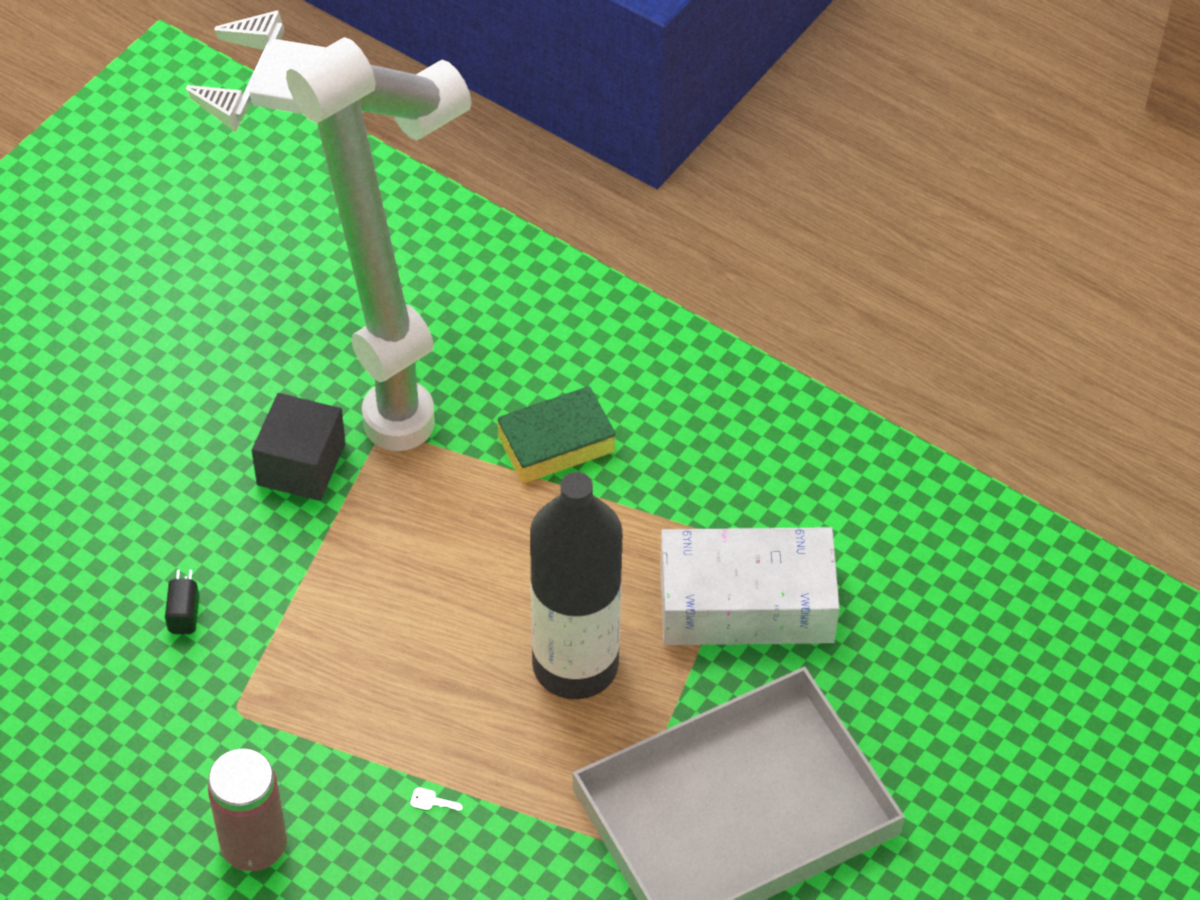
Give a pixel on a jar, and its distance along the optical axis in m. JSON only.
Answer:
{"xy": [247, 809], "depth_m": 2.526}

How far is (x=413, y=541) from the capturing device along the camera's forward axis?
2851mm

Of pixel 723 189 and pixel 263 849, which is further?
pixel 723 189

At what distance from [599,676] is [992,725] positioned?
0.396 metres

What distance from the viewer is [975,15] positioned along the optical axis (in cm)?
457.6

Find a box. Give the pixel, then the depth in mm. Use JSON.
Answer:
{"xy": [298, 446], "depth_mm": 2841}

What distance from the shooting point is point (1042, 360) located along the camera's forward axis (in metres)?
4.147

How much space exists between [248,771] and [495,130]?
205.1 centimetres

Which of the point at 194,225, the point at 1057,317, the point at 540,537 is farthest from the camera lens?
the point at 1057,317

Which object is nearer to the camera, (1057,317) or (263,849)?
(263,849)

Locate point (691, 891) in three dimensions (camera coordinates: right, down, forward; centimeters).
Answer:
(8.8, 42.3, 261.3)

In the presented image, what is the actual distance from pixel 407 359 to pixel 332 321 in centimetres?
24.0

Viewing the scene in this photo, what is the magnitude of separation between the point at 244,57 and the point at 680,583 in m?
2.035

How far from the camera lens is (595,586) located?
2580 millimetres

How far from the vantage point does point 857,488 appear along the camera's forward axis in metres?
2.897

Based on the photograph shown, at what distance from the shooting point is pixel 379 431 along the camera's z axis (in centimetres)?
289.5

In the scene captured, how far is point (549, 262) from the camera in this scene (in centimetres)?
307.6

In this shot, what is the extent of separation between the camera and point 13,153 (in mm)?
3164

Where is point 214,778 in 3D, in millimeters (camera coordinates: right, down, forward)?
(-358, 305, 2532)
